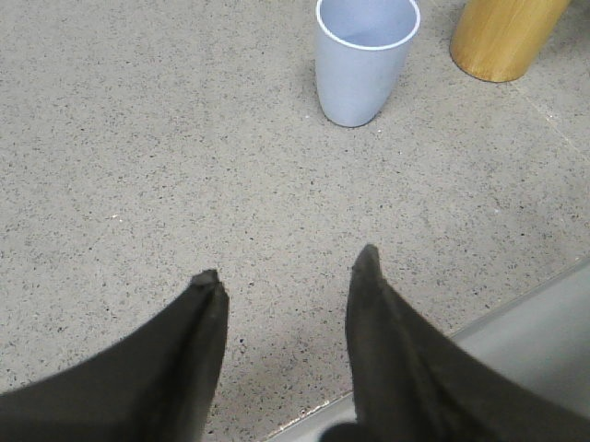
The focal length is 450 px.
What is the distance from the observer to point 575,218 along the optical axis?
0.38 m

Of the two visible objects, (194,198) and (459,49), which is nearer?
(194,198)

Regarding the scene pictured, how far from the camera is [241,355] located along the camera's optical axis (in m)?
0.32

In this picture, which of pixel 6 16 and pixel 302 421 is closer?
pixel 302 421

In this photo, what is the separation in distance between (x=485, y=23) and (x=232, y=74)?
23.9 cm

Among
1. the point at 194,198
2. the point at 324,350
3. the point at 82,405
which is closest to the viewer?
the point at 82,405

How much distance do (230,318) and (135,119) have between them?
0.21m

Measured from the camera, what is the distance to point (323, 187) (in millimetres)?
387

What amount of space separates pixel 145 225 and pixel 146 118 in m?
0.11

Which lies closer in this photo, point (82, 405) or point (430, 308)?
point (82, 405)

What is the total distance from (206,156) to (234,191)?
0.04 m

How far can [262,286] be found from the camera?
34.2 cm

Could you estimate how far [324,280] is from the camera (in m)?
0.35

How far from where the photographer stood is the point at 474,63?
44.3cm

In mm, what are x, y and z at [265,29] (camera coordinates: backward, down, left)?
(-481, -181, 32)

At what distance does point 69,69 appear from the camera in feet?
1.46

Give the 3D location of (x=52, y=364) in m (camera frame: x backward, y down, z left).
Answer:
(-0.312, 0.112, 0.167)

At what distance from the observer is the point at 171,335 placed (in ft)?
0.28

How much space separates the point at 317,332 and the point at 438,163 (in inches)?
7.31

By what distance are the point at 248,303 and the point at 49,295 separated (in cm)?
14.6

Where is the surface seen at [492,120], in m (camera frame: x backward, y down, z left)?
(-0.428, -0.076, -0.185)

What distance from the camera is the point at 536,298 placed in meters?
0.34

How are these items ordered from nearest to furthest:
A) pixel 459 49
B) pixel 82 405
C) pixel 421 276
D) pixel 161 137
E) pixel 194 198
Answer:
pixel 82 405, pixel 421 276, pixel 194 198, pixel 161 137, pixel 459 49
